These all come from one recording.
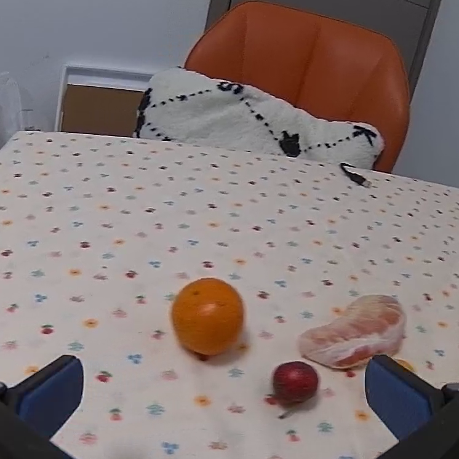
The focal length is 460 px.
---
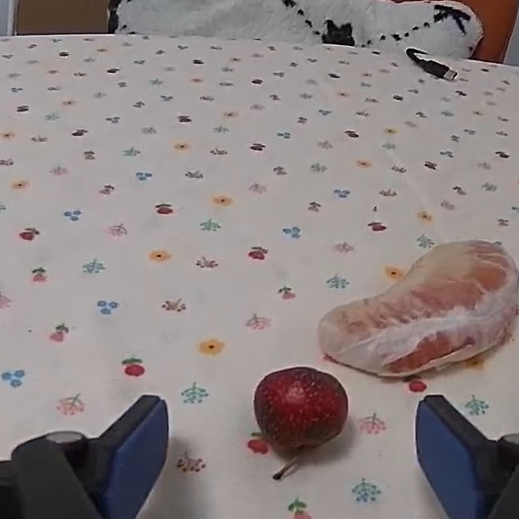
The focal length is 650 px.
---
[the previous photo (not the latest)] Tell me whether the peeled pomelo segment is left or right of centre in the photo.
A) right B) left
A
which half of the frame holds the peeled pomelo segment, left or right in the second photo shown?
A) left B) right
B
